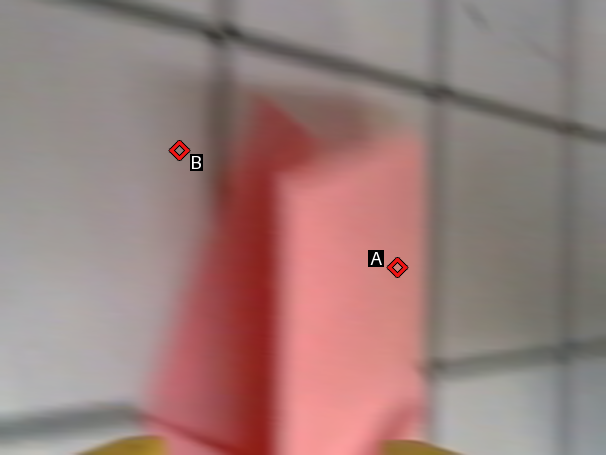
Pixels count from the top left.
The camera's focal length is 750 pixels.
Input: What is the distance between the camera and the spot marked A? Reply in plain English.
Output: The spot marked A has a depth from the camera of 252 mm.
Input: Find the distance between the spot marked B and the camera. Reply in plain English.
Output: The estimated depth of the spot marked B from the camera is 193 mm.
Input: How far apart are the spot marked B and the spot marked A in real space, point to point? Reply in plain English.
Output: The spot marked B and the spot marked A sit about 93 mm from each other.
